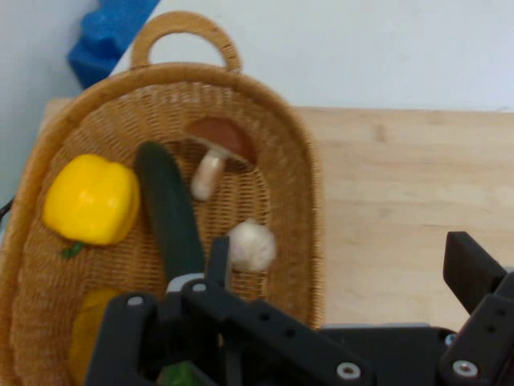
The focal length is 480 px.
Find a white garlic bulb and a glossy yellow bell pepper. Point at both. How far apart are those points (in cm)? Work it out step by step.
White garlic bulb: pixel (252, 241), depth ~ 42.5 cm
Glossy yellow bell pepper: pixel (93, 200), depth ~ 41.8 cm
Difference across the image ~ 14.1 cm
Depth difference = 42.5 - 41.8 = 0.7 cm
Distance = sqrt(difference across the image**2 + depth difference**2) = sqrt(14.1**2 + 0.7**2) = 14.1 cm
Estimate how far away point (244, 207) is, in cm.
49.3
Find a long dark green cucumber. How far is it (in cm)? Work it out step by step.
Position in the image: (165, 192)
Opposite edges: (147, 214), (190, 202)
Apparent size = sqrt((190 - 147)**2 + (214 - 202)**2) = 45 px
Actual size ~ 4.0 cm
Depth = focal length * actual size / apparent size = 480 * 4.0 / 45 = 42.7 cm
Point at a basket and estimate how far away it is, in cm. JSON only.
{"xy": [147, 102], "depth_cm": 51.4}
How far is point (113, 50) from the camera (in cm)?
74.3
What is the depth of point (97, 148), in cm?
50.6
